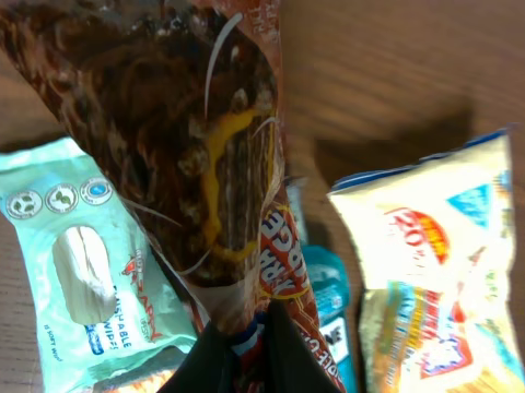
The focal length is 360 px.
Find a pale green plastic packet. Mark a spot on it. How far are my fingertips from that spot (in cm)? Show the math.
Where the fingertips would meet: pixel (242, 322), depth ≈ 9.5 cm
Pale green plastic packet: pixel (48, 187), depth ≈ 16.0 cm
Forward = object depth - fingertip depth = 16.0 - 9.5 = 6.5 cm
Right of the fingertips ≈ -8.9 cm
Down from the fingertips ≈ -3.8 cm
Distance = √(forward² + right² + down²) = √(6.5² + (-8.9)² + (-3.8)²) = 11.7 cm
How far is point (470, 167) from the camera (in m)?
0.207
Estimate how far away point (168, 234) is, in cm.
6.1
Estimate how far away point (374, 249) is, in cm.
19.9
